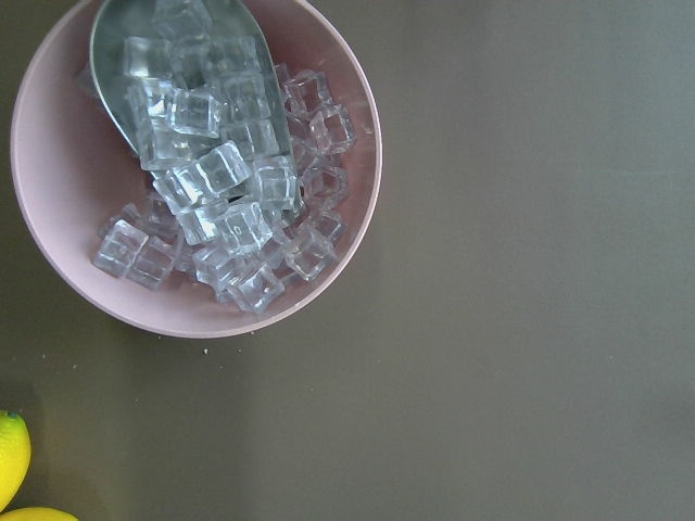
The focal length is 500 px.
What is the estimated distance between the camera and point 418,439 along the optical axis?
38.4cm

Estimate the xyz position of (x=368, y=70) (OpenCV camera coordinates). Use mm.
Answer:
(14, -137, 363)

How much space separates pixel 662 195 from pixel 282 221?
0.933 ft

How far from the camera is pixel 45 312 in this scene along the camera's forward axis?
373mm

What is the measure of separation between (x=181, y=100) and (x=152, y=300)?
0.120 metres

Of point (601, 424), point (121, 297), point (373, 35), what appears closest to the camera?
point (121, 297)

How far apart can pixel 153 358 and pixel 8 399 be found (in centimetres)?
11.5

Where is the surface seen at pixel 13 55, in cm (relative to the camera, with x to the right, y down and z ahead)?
(-24.2, -14.7, 36.0)

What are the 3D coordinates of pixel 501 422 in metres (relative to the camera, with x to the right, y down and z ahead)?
(0.117, 0.126, 0.384)

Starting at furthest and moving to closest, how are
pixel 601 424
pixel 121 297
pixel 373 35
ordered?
pixel 601 424, pixel 373 35, pixel 121 297

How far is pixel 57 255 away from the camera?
278mm

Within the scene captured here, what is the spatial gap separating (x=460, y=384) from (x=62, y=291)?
12.06 inches

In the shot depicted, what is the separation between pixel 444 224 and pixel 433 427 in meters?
0.155

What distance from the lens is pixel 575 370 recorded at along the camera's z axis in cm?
38.2

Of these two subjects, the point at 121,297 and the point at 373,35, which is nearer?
the point at 121,297

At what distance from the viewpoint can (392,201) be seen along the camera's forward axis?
0.370 m

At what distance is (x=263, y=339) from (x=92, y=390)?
0.441ft

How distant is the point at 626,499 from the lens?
390 millimetres

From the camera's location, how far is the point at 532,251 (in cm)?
37.5

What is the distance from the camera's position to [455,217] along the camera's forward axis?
14.65 inches

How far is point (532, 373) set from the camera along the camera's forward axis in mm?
382

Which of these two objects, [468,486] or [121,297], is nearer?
[121,297]
